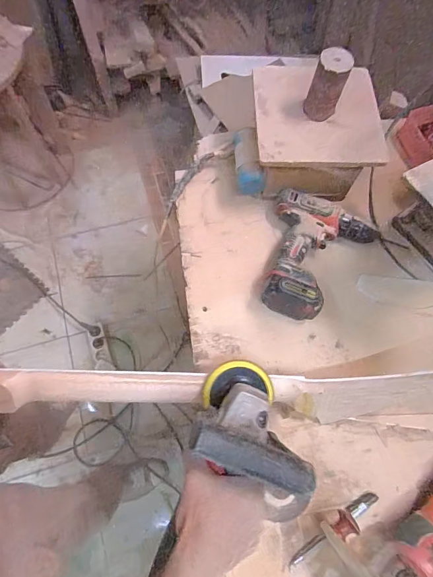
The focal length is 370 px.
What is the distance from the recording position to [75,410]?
119.8 centimetres

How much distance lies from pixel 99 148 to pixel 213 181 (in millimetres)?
1121

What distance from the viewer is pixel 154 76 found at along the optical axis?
1.53 metres

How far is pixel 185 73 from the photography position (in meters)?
1.47

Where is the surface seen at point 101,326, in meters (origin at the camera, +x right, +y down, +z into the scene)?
(-0.402, 0.133, 1.292)

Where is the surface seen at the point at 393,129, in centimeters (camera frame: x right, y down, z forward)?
(35.7, -32.0, 74.5)

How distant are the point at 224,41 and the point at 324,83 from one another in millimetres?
1185

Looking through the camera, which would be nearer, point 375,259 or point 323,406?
point 323,406

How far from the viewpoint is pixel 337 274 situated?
62.1 cm

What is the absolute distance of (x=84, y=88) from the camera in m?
1.59

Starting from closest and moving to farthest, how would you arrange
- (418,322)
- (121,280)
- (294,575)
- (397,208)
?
(294,575)
(418,322)
(397,208)
(121,280)

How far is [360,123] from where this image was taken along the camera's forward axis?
57.8cm

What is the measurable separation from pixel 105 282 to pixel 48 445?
22.33 inches

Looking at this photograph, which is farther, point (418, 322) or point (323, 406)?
point (418, 322)

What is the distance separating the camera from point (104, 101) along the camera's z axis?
5.321 feet

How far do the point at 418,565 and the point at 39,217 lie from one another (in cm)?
150.5

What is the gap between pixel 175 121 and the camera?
5.202 feet

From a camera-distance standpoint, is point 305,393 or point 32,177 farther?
point 32,177

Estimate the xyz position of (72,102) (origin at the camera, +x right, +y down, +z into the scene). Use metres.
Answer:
(-0.632, -0.818, 1.629)

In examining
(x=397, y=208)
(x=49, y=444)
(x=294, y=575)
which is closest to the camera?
(x=294, y=575)

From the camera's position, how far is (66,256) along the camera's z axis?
140.0cm

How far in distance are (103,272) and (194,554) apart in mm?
1152

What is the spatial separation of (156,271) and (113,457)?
63.7cm
